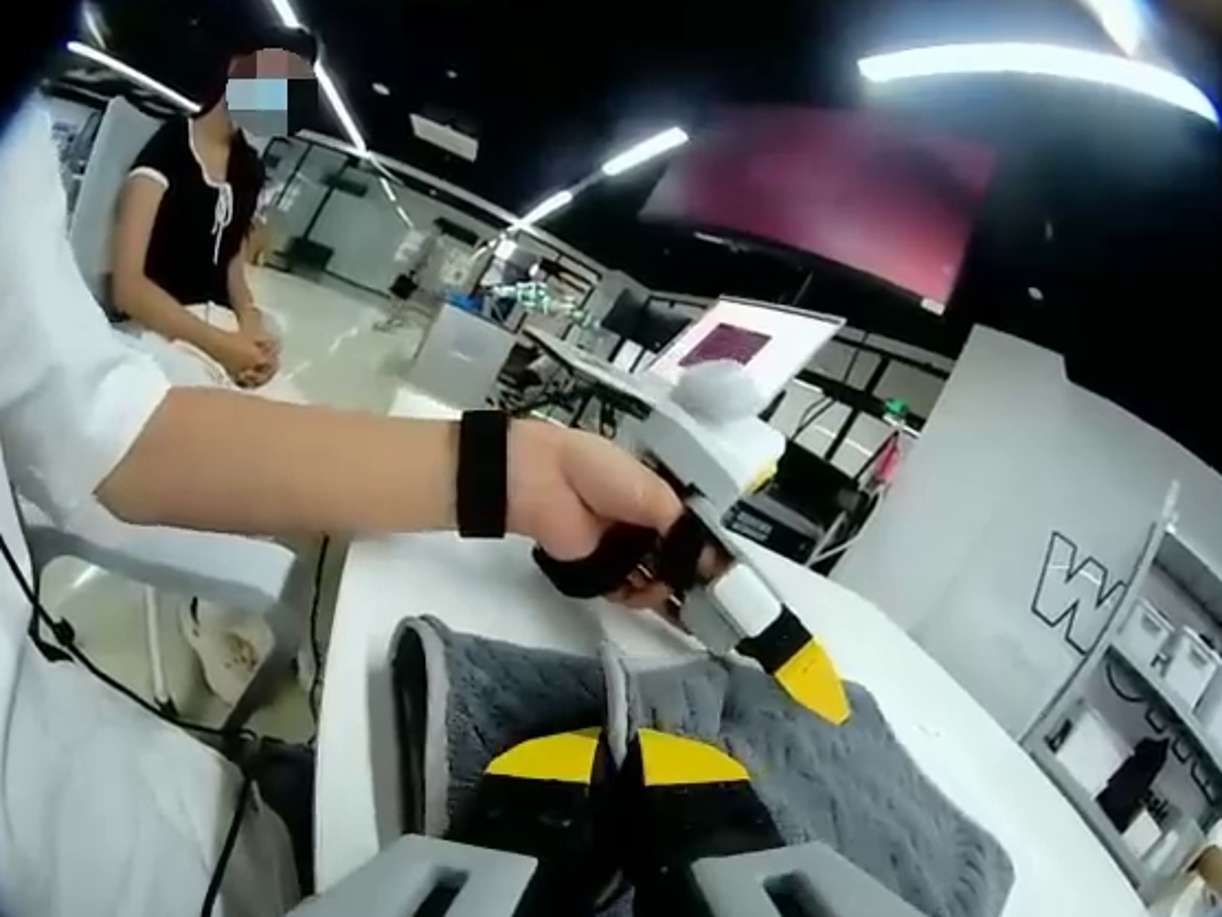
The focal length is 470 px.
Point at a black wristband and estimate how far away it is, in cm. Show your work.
Pixel: (483, 426)
Edges: (482, 411), (482, 536)
Apparent size = 536 - 411 = 125 px
Real size ~ 5.7 cm
Distance = focal length * real size / apparent size = 470 * 5.7 / 125 = 21.4 cm
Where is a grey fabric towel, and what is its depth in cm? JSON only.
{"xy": [839, 784], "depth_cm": 19.7}
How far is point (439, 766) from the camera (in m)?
0.105
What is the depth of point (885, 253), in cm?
45.5
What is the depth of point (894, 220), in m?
0.444
